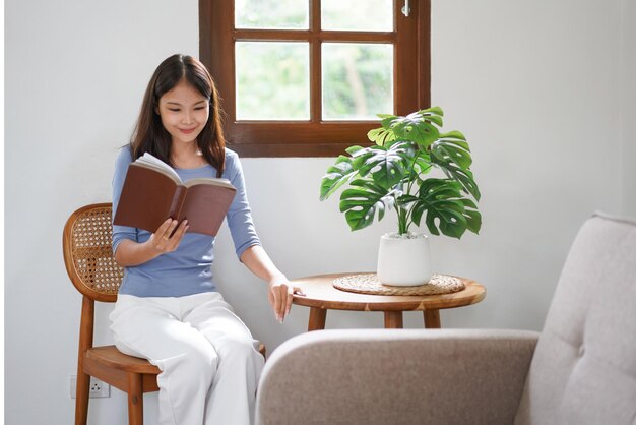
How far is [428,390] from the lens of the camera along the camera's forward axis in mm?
1444

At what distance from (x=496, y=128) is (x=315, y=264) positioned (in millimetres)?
716

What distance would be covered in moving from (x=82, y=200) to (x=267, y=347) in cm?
72

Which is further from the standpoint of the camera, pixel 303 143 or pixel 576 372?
pixel 303 143

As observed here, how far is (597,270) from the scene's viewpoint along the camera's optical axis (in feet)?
4.46

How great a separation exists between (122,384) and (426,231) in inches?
42.8

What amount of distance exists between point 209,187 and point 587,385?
92 centimetres

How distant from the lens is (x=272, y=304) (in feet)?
6.65

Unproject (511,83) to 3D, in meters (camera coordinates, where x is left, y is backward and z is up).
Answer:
(-0.61, -2.55, 0.41)

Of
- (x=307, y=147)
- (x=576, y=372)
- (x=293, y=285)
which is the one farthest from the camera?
(x=307, y=147)

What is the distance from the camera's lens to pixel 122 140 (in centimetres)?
241

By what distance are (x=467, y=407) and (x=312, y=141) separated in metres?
1.25

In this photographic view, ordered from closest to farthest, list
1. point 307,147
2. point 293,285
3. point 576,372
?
1. point 576,372
2. point 293,285
3. point 307,147

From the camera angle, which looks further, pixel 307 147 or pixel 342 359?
pixel 307 147

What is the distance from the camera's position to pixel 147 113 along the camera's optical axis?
215 centimetres

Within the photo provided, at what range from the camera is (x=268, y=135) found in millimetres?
2502

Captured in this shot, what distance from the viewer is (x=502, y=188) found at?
8.39ft

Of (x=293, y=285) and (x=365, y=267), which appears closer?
(x=293, y=285)

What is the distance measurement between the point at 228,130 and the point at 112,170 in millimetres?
369

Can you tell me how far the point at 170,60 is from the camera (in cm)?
213

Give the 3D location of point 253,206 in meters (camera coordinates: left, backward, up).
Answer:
(0.20, -2.48, 0.02)

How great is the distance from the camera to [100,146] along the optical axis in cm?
240

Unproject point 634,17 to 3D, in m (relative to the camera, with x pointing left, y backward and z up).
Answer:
(-1.00, -2.54, 0.61)
